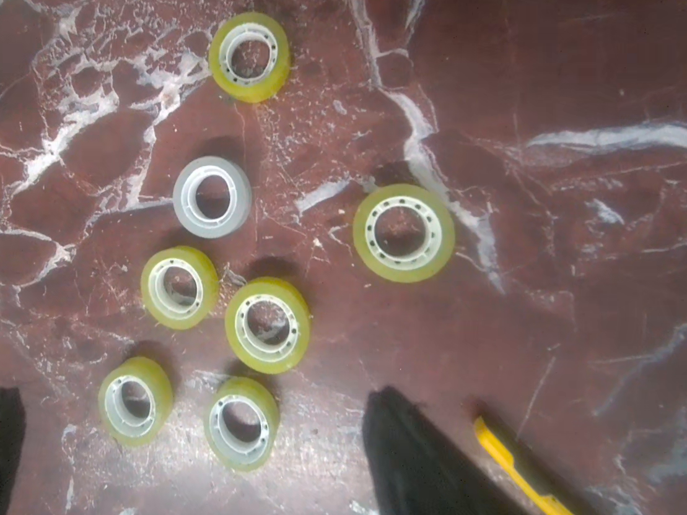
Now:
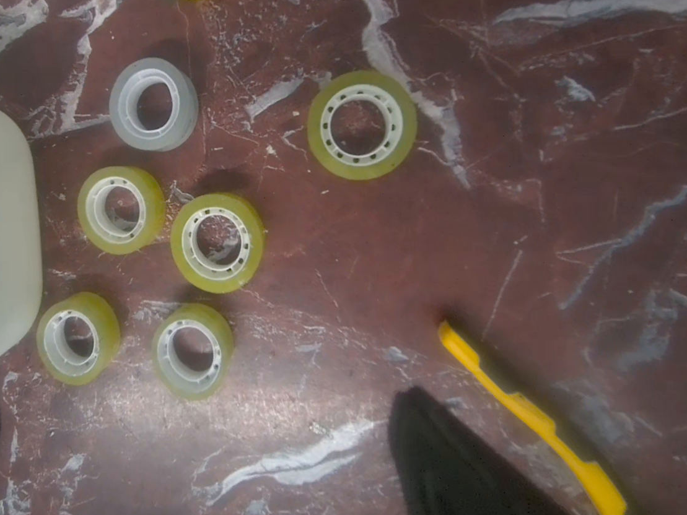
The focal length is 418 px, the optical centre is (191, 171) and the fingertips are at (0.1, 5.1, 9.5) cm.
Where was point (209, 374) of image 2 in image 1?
[256, 447]
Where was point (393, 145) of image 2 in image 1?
[432, 253]
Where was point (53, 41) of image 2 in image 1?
[122, 129]
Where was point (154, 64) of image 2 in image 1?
[214, 162]
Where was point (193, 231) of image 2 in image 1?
[245, 313]
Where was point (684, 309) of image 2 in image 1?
out of view
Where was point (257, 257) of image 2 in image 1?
[304, 343]
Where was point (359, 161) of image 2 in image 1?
[400, 264]
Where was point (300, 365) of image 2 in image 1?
[342, 445]
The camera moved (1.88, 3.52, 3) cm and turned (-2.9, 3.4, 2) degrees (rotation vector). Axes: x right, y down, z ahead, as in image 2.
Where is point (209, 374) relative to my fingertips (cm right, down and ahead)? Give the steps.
Same point in image 1: (256, 447)
Lens distortion: small, but non-square pixels can throw off triangulation
Depth ~ 22.3 cm
Right of the camera ~ 0.9 cm
Down from the camera ~ 10.1 cm
From the fingertips = (right, down, depth) - fingertips = (0.9, 10.1, 22.3) - (0.1, 5.1, 9.5) = (0.8, 5.0, 12.8) cm
Would the fingertips close on that exact spot? no
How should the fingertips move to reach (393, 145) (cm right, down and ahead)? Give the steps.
Same point in image 1: (432, 253)
Lens distortion: small, but non-square pixels can throw off triangulation
Depth ~ 19.4 cm
Right of the camera = (x - centre x) * depth / focal length = (393 - 191) * 19.4 / 418 = 9.4 cm
Down from the camera = (y - centre y) * depth / focal length = (145 - 171) * 19.4 / 418 = -1.2 cm
From the fingertips = (right, down, depth) - fingertips = (9.4, -1.2, 19.4) - (0.1, 5.1, 9.5) = (9.3, -6.3, 9.9) cm
Would the fingertips close on that exact spot? no
